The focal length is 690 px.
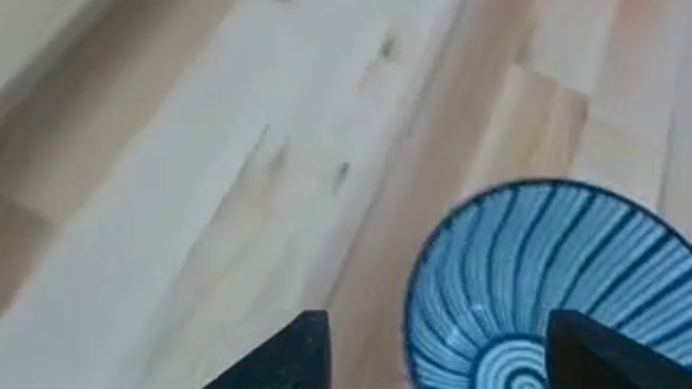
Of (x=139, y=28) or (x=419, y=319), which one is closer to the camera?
(x=419, y=319)

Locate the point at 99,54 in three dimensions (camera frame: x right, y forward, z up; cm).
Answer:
(-10.5, 30.3, 6.0)

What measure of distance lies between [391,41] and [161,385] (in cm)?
19.7

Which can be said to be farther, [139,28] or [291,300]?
[139,28]

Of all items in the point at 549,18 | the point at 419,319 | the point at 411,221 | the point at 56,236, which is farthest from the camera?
the point at 549,18

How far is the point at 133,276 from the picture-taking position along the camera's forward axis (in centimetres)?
25.3

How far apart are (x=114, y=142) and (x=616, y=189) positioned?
226 mm

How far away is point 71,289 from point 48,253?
0.056ft

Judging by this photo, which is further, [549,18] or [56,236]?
[549,18]

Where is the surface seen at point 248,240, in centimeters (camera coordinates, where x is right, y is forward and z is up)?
(-3.7, 27.0, -1.8)

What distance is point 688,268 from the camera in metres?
0.24

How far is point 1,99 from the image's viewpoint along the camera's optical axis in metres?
0.23

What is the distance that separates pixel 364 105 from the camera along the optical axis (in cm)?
31.8

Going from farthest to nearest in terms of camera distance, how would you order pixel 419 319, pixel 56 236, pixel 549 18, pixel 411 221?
pixel 549 18
pixel 411 221
pixel 56 236
pixel 419 319

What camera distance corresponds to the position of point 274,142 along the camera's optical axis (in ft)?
0.98

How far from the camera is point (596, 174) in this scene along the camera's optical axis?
0.33 metres

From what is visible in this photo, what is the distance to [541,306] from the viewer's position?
25.9cm

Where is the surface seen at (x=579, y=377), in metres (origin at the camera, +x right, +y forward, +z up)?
(0.031, 0.090, -0.024)

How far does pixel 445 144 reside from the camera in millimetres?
317

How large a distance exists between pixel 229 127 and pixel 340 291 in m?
0.09

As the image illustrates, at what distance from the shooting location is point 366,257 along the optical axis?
0.906ft

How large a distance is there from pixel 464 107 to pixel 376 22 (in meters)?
0.06

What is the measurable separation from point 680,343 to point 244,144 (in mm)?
186
